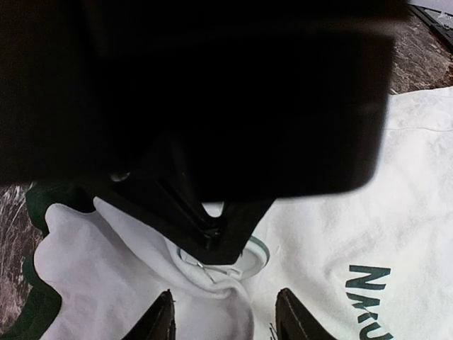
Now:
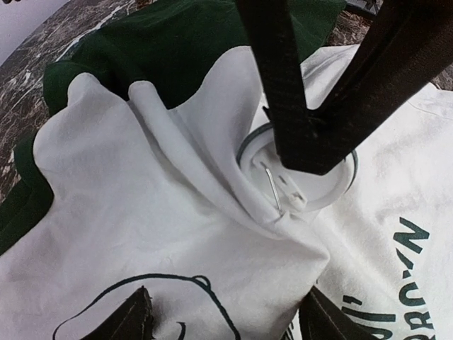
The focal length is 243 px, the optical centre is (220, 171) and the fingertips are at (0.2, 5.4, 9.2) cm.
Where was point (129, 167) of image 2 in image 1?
[106, 274]
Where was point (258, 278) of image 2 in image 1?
out of view
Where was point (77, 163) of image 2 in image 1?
[69, 274]
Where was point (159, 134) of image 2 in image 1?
[124, 238]
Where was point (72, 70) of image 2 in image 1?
[44, 201]
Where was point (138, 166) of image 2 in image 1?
[111, 270]
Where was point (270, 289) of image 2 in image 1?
out of view
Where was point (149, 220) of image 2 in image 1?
[133, 306]
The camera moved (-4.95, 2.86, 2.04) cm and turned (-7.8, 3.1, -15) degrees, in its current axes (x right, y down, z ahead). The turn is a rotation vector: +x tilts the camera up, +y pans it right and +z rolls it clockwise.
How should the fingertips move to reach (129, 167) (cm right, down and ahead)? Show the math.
Match in image 1: (106, 274)
Lens distortion: too large to triangulate
Estimated depth ≈ 11.9 cm
Right of the camera = (x − centre x) × depth / focal length = (129 − 220) × 11.9 / 243 = -4.5 cm
Down from the camera = (y − centre y) × depth / focal length = (167 − 171) × 11.9 / 243 = -0.2 cm
From the fingertips = (right, down, depth) − fingertips = (-4.5, -0.2, 11.9) − (0.2, 5.4, 9.2) = (-4.7, -5.6, 2.7) cm
Is that point where the fingertips would close? no
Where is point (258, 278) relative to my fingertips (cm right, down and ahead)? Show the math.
Match in image 1: out of view, so can't triangulate
Estimated depth ≈ 8.9 cm
Right of the camera ≈ 1.5 cm
Down from the camera ≈ 4.2 cm
From the fingertips = (right, down, depth) − fingertips = (1.5, 4.2, 8.9) − (0.2, 5.4, 9.2) = (1.3, -1.2, -0.3) cm
Is that point where the fingertips would close? maybe
